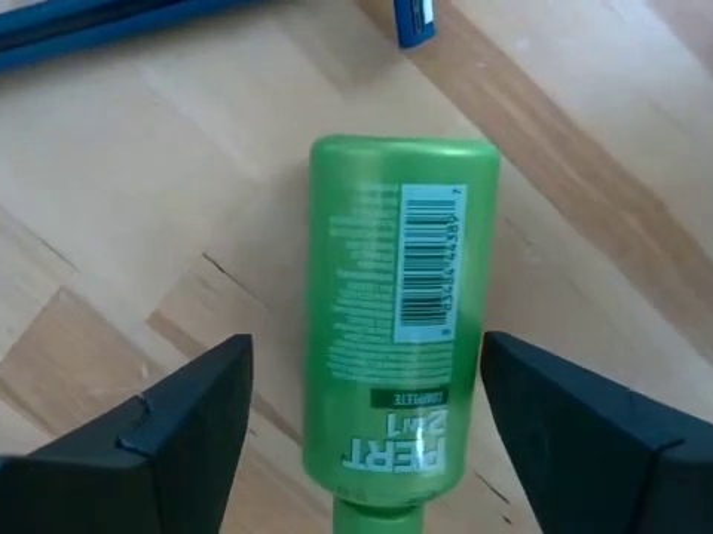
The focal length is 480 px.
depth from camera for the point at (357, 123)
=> 11.3 cm.
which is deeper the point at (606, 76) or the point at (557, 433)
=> The point at (606, 76).
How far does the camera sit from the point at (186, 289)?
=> 11.9 cm.
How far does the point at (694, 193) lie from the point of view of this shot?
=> 12.1 cm.
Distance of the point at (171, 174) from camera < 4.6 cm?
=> No.
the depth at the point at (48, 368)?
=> 12.2 cm.
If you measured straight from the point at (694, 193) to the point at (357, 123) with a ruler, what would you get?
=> 8.4 cm.
